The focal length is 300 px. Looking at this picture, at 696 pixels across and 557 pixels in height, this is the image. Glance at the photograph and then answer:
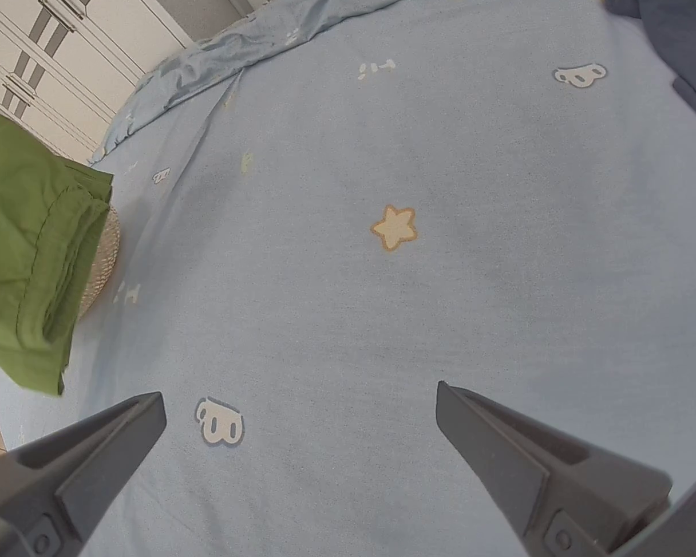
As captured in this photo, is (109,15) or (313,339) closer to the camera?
(313,339)

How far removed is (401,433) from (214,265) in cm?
22.8

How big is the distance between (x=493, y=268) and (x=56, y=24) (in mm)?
1834

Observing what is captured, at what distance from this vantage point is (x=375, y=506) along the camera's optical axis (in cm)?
14.9

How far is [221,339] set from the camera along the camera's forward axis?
0.239m

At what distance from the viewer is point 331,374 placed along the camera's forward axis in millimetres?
194

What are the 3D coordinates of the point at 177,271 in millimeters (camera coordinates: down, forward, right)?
(-5, 301, -192)

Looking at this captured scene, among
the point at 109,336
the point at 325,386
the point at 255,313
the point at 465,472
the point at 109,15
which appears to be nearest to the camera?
the point at 465,472

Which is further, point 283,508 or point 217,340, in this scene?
point 217,340

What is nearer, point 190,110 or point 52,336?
point 52,336

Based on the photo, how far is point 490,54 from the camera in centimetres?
25.8

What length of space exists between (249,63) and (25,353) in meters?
0.639

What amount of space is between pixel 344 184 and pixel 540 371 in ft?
0.671

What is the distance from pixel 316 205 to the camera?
10.27 inches

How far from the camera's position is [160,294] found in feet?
0.972

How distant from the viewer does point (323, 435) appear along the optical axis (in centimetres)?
17.8

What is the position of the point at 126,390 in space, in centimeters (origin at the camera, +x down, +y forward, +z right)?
(12.8, 25.6, -23.3)

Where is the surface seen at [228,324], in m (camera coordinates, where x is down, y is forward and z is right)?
(0.041, 0.243, -0.103)

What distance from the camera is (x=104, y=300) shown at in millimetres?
343

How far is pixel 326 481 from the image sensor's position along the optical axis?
16.4cm

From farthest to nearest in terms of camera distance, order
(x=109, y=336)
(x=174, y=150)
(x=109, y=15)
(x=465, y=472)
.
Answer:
1. (x=109, y=15)
2. (x=174, y=150)
3. (x=109, y=336)
4. (x=465, y=472)

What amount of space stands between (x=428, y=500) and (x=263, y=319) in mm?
169

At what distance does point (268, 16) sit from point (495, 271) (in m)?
0.668
